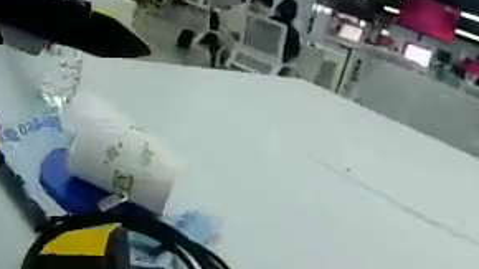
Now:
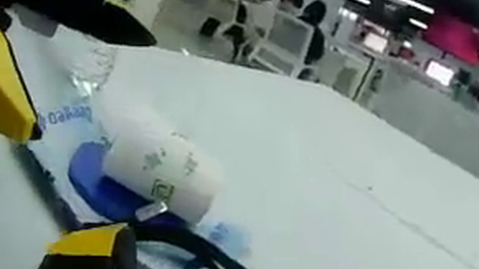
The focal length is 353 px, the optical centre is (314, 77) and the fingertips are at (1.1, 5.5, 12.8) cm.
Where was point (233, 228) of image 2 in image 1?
[201, 215]
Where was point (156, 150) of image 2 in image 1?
[113, 143]
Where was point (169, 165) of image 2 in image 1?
[126, 156]
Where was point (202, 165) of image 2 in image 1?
[159, 155]
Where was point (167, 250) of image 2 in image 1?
[134, 238]
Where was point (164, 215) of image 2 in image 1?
[125, 204]
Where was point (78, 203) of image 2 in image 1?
[47, 202]
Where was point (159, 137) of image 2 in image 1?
[117, 131]
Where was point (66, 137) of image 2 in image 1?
[37, 145]
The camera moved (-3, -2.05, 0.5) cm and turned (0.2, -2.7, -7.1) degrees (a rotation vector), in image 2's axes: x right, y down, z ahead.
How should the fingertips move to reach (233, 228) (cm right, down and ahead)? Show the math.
Match in image 1: (201, 215)
Lens distortion: too large to triangulate
Depth ~ 26.5 cm
Right of the camera ~ -6.6 cm
Down from the camera ~ 12.4 cm
Offset = (right, down, depth) - fingertips = (-6.6, 12.4, 26.5) - (1.1, 5.5, 12.8) = (-7.7, 6.9, 13.7) cm
Between the fingers? no
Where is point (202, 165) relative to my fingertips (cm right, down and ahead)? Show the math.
Match in image 1: (159, 155)
Lens distortion: too large to triangulate
Depth ~ 24.1 cm
Right of the camera ~ -8.1 cm
Down from the camera ~ 6.4 cm
Offset = (right, down, depth) - fingertips = (-8.1, 6.4, 24.1) - (1.1, 5.5, 12.8) = (-9.2, 0.9, 11.3) cm
Between the fingers? no
